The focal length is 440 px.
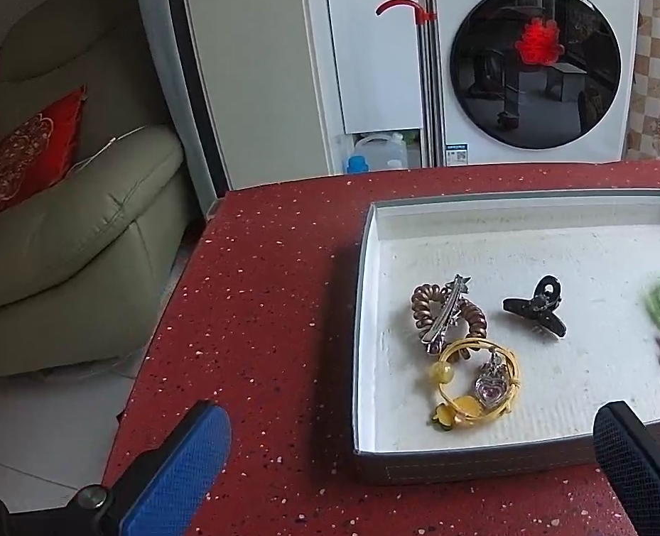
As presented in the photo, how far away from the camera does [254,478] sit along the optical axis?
0.706ft

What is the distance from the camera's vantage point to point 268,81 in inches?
34.74

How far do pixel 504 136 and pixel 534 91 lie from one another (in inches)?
6.38

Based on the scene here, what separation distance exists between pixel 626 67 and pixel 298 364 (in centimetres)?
125.6

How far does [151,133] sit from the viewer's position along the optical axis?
0.97 meters

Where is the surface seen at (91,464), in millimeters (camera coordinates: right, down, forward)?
(-590, 449, 858)

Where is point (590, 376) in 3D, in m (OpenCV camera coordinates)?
(0.145, 0.062, 0.211)

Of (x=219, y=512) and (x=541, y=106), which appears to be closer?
(x=219, y=512)

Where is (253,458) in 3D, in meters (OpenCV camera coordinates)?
(-0.045, 0.104, 0.225)

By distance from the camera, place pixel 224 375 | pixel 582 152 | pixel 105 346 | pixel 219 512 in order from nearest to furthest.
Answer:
pixel 219 512 < pixel 224 375 < pixel 105 346 < pixel 582 152

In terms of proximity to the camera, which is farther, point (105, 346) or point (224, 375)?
point (105, 346)

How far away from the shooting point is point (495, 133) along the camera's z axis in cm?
115.2

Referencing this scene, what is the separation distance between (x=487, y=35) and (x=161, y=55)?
81.4 cm

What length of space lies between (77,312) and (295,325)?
29.95 inches

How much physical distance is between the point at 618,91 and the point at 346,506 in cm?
130.9

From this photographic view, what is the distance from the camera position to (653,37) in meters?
0.91

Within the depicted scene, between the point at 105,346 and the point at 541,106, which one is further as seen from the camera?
the point at 541,106

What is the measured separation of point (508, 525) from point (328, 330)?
16.8 cm

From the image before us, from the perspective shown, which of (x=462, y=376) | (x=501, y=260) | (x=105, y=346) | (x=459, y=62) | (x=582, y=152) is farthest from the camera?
(x=582, y=152)

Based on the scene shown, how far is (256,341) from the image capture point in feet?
0.98

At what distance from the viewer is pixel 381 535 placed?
6.94 inches

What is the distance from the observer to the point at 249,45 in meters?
0.83

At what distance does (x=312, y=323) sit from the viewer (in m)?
0.30
